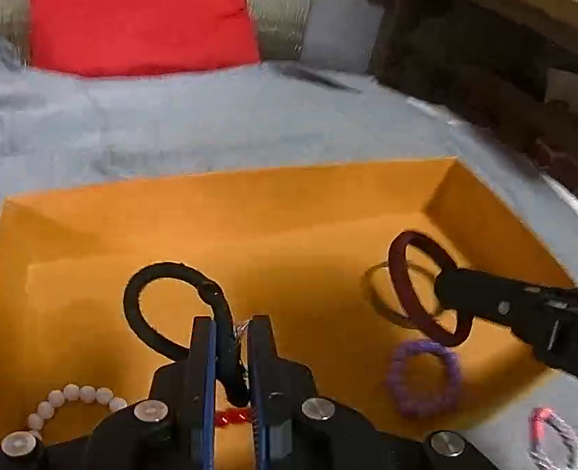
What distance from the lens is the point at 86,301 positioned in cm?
24.5

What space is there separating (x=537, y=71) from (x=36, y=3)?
973 mm

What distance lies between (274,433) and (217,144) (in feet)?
1.204

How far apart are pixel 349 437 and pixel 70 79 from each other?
0.565 meters

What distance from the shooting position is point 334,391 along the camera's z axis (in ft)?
0.757

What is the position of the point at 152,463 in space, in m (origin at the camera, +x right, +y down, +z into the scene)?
(-0.024, 0.042, 0.067)

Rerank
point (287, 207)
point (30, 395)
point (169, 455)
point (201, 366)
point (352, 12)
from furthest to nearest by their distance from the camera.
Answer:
point (352, 12)
point (287, 207)
point (30, 395)
point (201, 366)
point (169, 455)

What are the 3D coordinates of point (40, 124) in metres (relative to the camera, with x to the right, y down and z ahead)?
(-0.258, -0.116, 0.377)

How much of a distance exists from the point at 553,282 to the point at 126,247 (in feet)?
1.037

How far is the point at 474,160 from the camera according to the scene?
0.485 m

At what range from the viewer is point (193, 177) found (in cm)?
26.3

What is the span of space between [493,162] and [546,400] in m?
0.336

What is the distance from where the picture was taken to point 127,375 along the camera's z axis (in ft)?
0.702

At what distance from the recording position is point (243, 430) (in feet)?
0.667

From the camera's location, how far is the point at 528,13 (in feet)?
1.550

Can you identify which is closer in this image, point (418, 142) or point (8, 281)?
point (8, 281)

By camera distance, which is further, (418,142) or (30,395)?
(418,142)

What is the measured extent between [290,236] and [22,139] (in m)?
0.287

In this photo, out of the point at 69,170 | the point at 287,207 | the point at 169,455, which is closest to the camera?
the point at 169,455

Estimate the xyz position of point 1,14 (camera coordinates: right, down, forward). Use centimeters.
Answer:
(-55.7, -44.4, 61.2)

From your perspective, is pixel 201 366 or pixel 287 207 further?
pixel 287 207

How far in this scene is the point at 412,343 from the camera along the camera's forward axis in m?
0.258

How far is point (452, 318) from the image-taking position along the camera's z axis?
0.289 m
